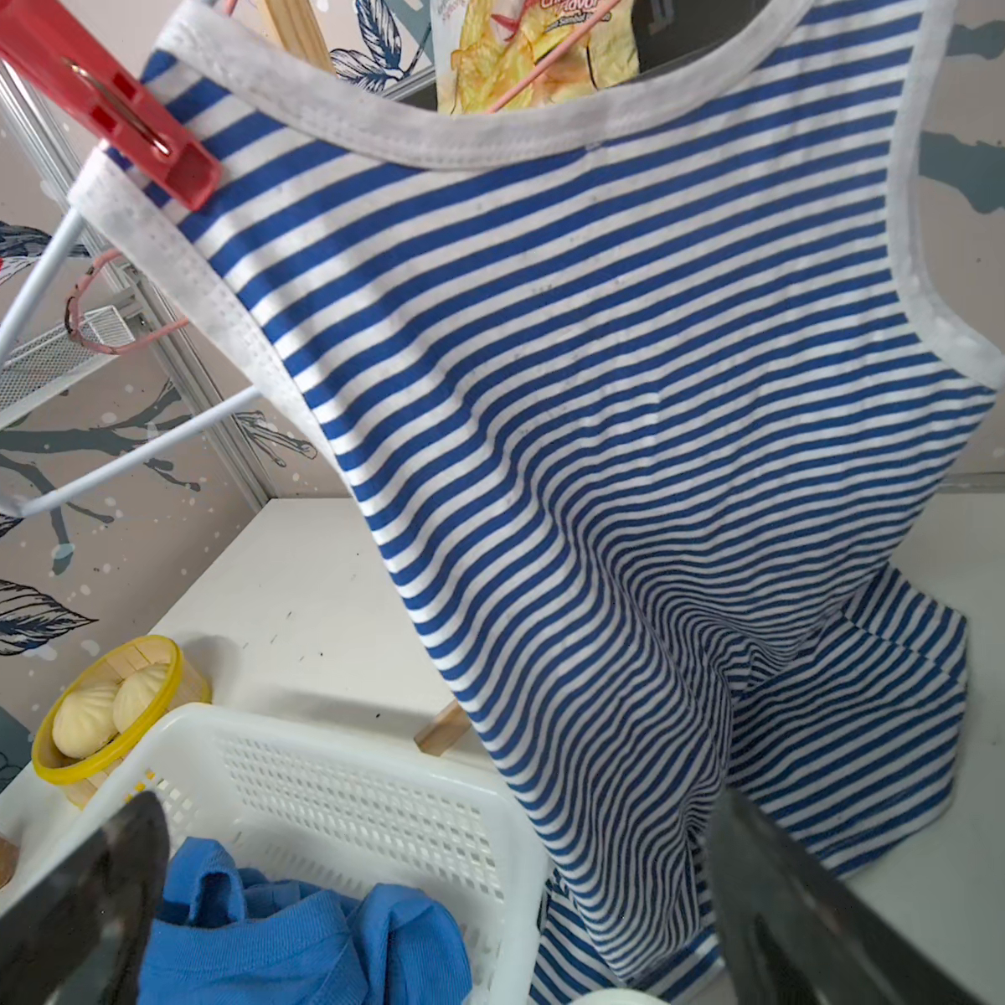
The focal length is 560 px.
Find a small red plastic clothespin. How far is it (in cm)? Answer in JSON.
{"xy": [35, 36], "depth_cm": 11.4}
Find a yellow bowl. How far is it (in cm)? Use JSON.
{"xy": [80, 776], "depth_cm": 53.6}
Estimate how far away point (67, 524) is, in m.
0.78
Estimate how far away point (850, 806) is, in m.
0.34
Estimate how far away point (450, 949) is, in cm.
33.4
